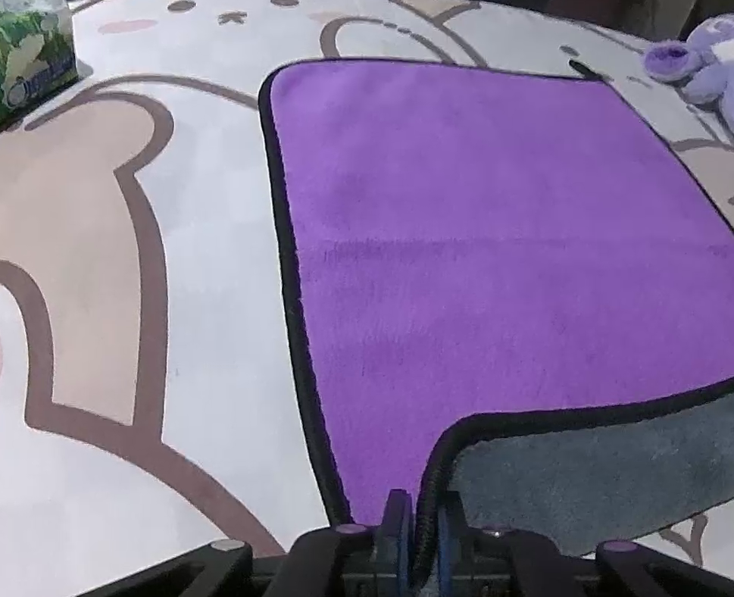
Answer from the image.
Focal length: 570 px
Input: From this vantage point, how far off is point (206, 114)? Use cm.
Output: Around 31.1 cm.
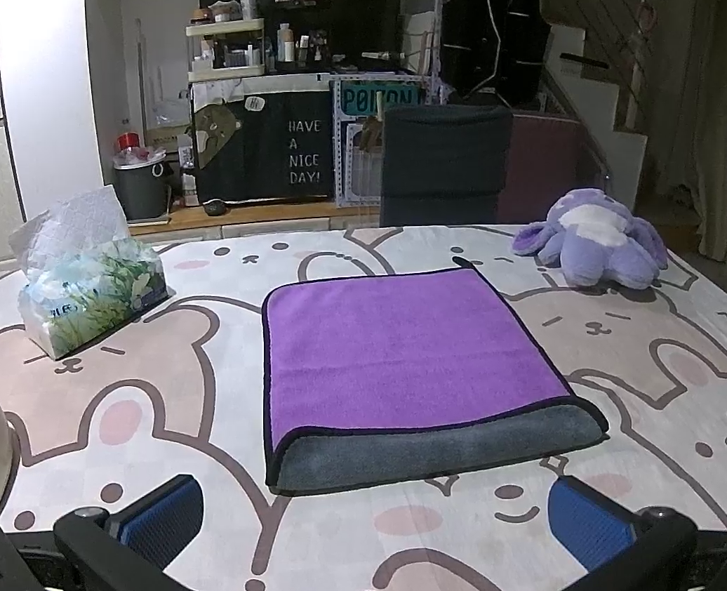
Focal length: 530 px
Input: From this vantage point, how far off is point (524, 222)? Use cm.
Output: Around 223.5 cm.
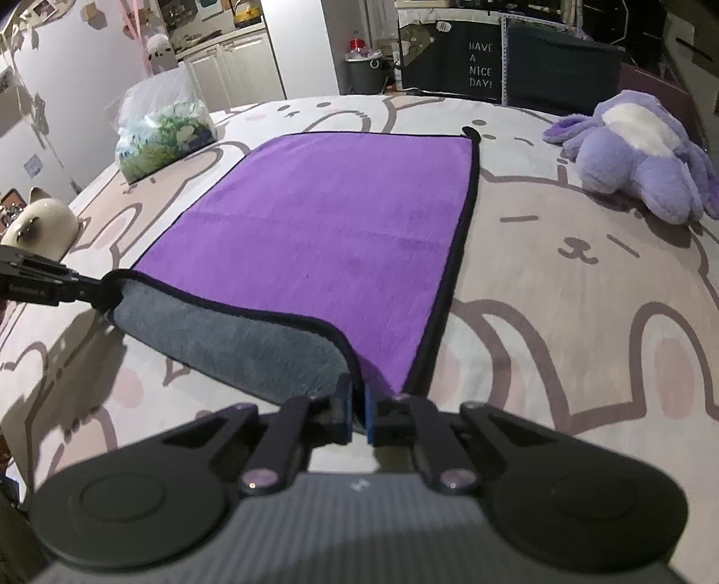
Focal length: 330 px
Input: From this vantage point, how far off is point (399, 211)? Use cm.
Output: Around 27.2 cm.
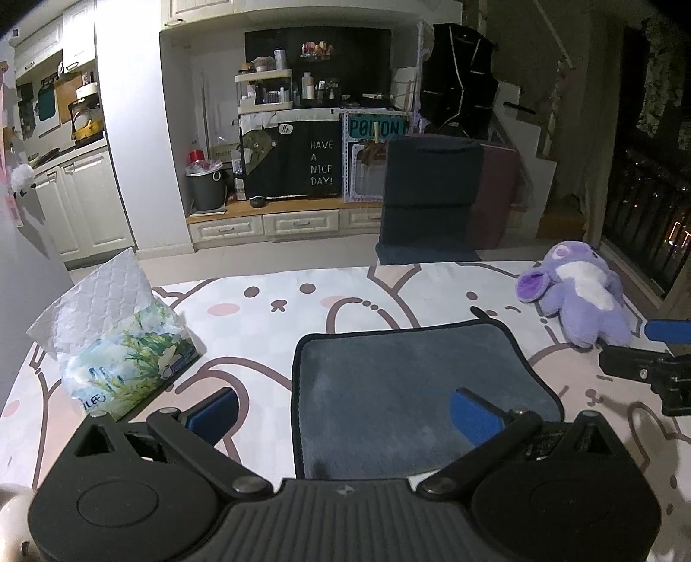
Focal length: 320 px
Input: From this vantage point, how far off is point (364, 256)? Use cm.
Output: Around 194.9 cm.
